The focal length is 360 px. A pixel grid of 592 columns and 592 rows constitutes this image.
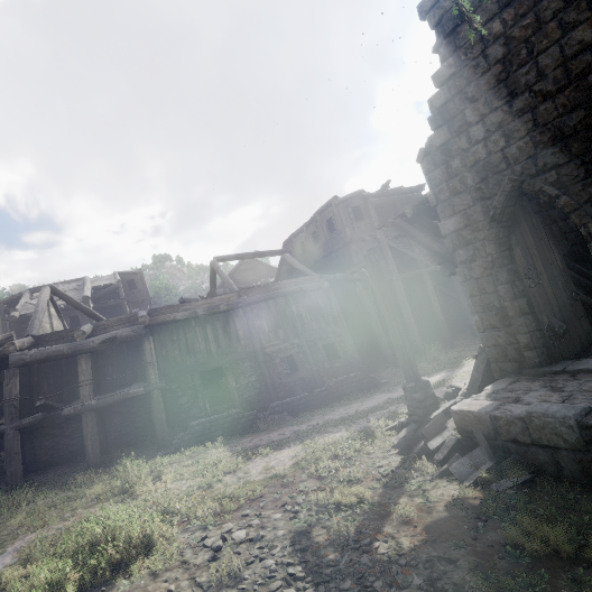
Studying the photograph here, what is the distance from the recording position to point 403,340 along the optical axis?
957 centimetres

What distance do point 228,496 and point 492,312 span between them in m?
7.25

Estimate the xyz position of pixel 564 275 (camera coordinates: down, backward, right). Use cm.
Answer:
(-51, -864, 628)

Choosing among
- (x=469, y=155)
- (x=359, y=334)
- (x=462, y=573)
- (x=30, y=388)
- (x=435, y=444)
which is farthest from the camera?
(x=359, y=334)

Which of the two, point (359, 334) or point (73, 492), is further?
point (359, 334)

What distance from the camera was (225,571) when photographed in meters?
5.30

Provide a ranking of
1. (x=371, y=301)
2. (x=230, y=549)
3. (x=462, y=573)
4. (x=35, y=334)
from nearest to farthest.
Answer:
(x=462, y=573)
(x=230, y=549)
(x=35, y=334)
(x=371, y=301)

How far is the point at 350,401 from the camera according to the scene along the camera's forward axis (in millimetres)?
13545

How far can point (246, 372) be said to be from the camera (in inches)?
679

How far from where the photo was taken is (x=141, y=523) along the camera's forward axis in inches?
264

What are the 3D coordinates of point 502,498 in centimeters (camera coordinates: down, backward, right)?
(308, -577, 315)

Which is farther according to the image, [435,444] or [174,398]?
[174,398]

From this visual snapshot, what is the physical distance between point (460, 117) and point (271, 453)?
31.1 ft

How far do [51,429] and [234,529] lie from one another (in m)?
11.6

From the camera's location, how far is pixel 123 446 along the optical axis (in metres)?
14.2

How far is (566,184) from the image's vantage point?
22.6ft

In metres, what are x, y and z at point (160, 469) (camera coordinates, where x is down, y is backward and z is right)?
(4.67, -9.84, -3.68)

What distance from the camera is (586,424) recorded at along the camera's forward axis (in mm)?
5505

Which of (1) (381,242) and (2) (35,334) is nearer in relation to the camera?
(2) (35,334)

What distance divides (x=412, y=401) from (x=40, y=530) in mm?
8898

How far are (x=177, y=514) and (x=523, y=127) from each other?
10.4m

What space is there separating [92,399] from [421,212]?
42.2ft

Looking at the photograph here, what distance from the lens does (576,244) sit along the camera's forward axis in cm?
1148
